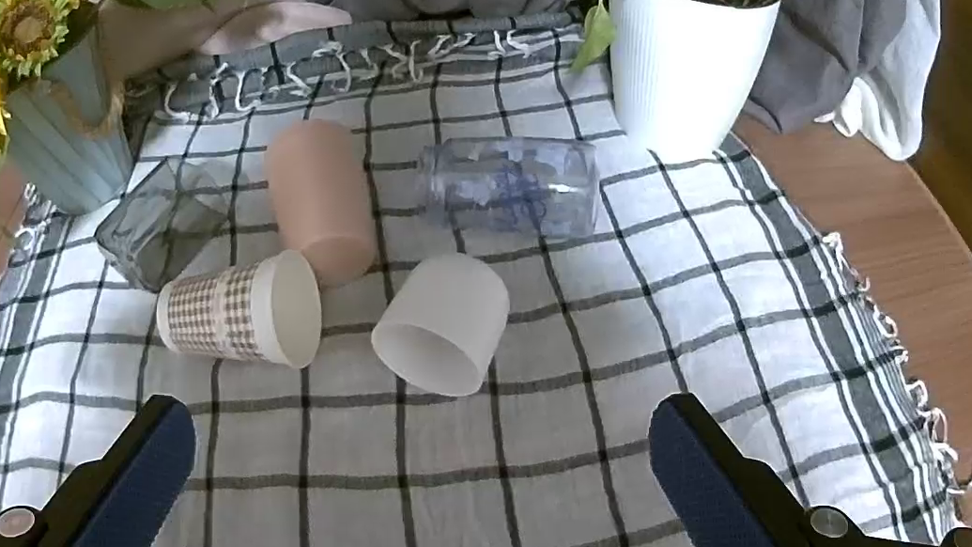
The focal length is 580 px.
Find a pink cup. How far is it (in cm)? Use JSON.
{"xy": [318, 202], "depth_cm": 37.7}
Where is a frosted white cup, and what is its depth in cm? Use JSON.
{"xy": [440, 323], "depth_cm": 29.9}
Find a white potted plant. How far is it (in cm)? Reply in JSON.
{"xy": [688, 70], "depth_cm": 38.2}
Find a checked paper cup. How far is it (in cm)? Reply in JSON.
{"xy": [239, 310], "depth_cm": 32.2}
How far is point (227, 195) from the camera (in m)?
0.479
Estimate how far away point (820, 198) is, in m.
0.414
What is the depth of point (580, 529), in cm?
27.4
